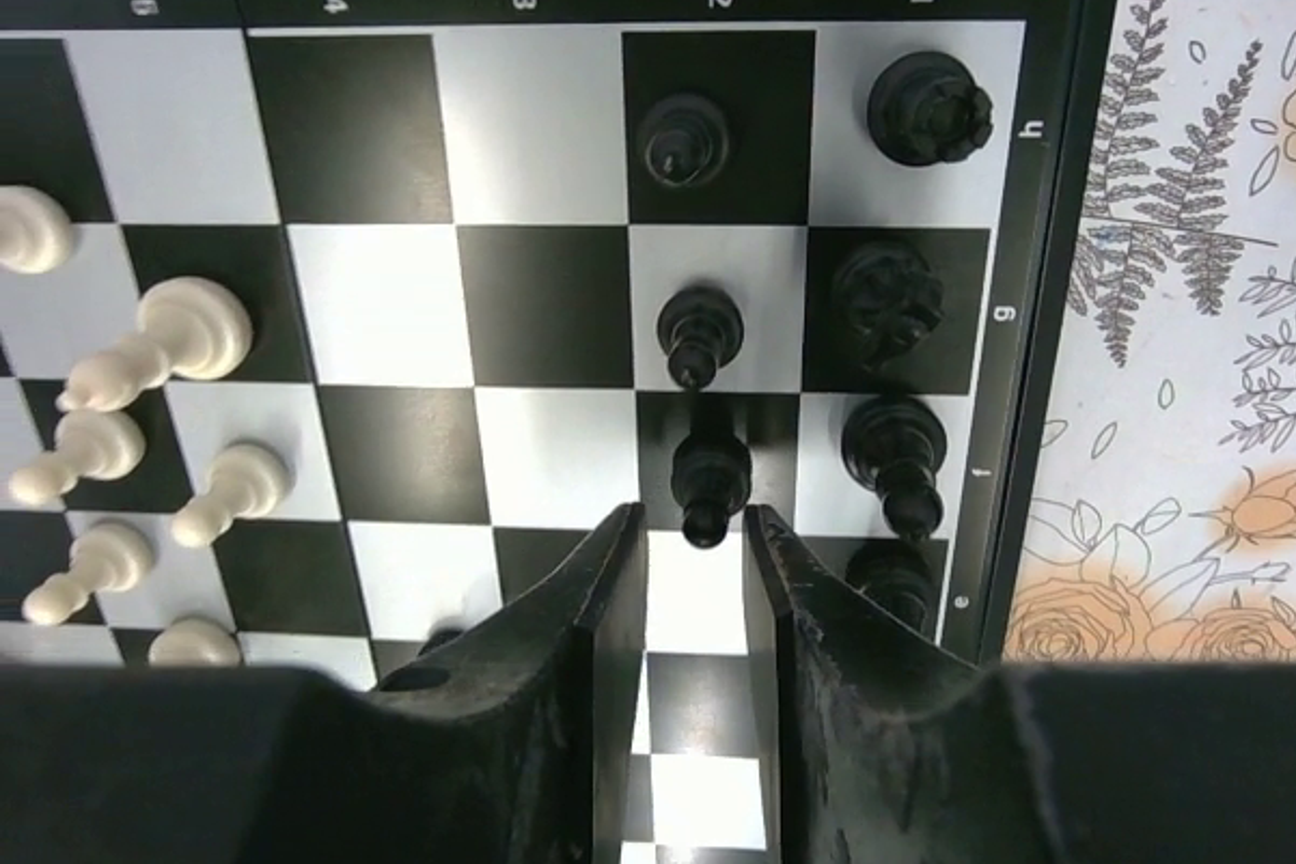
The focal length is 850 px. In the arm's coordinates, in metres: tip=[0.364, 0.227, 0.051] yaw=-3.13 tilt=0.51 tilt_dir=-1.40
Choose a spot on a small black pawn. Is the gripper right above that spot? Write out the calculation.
Small black pawn: pixel (697, 324)
Spot straight below the gripper: (688, 530)
Error right in the image ≈ 0.000 m
Error up in the image ≈ 0.034 m
Image right, in the arm's axes = (cos(yaw), sin(yaw)) = (cos(-3.13), sin(-3.13)) = (-1.000, -0.012)
Image up, in the arm's axes = (-sin(yaw), cos(yaw)) = (0.012, -1.000)
Move = error right × image right + error up × image up = 0.000 × (-1.000, -0.012) + 0.034 × (0.012, -1.000) = (0.000, -0.034) m
Target = tip + move = (0.364, 0.227) + (0.000, -0.034) = (0.364, 0.193) m
Length of the move = √(0.000² + (-0.034)²) = 0.034 m
Lined up (within 0.02 m)? 0.034 ≥ 0.02, so no
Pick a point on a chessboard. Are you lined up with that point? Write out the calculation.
Chessboard: pixel (376, 132)
Spot straight below the gripper: (688, 530)
Error right in the image ≈ -0.055 m
Error up in the image ≈ 0.066 m
Image right, in the arm's axes = (cos(yaw), sin(yaw)) = (cos(-3.13), sin(-3.13)) = (-1.000, -0.012)
Image up, in the arm's axes = (-sin(yaw), cos(yaw)) = (0.012, -1.000)
Move = error right × image right + error up × image up = -0.055 × (-1.000, -0.012) + 0.066 × (0.012, -1.000) = (0.056, -0.065) m
Target = tip + move = (0.364, 0.227) + (0.056, -0.065) = (0.420, 0.162) m
Length of the move = √(0.056² + (-0.065)²) = 0.086 m
Lined up (within 0.02 m)? 0.086 ≥ 0.02, so no
